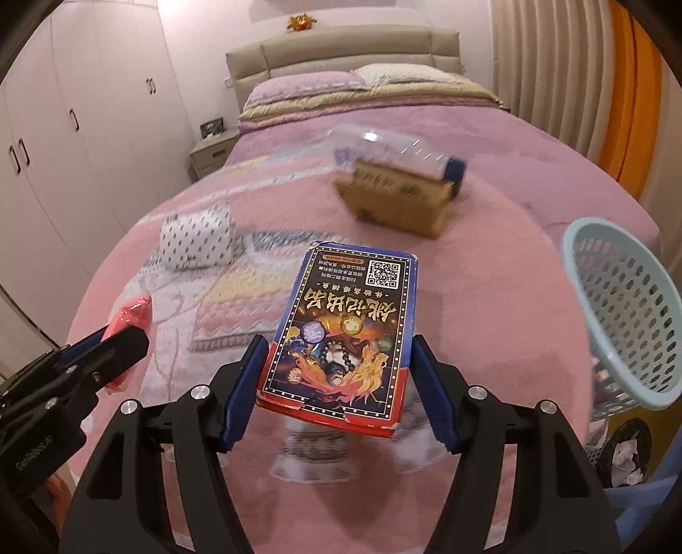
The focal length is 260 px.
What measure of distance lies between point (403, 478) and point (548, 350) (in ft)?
0.410

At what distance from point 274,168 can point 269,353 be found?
0.304 meters

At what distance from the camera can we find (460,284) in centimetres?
18.1

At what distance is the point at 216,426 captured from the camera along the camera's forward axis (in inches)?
2.52

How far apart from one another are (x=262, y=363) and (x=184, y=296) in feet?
0.501

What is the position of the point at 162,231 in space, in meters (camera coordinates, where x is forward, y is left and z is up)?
(0.219, 0.182, 0.047)

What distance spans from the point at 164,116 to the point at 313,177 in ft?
6.300

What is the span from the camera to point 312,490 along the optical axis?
0.354 feet

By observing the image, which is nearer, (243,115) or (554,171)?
(554,171)

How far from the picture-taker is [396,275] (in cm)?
13.0

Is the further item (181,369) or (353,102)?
(353,102)

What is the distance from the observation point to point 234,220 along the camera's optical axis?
0.270m

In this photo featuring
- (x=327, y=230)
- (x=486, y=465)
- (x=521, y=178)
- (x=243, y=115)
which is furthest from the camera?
(x=243, y=115)

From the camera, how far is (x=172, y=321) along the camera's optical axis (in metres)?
0.194

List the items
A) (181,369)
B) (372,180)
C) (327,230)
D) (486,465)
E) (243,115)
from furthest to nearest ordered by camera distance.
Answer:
1. (243,115)
2. (327,230)
3. (372,180)
4. (181,369)
5. (486,465)

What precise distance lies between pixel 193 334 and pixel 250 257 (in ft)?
0.282

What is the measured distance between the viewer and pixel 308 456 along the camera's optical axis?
0.399 ft

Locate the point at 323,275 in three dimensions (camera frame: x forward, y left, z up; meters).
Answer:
(0.132, 0.009, 0.001)

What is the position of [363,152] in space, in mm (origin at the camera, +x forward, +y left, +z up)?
(249, -22, 129)

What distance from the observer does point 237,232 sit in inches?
10.06

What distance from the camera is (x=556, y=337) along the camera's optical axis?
0.138 metres

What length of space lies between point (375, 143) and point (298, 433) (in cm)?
25.8

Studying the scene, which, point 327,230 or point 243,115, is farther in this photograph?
point 243,115
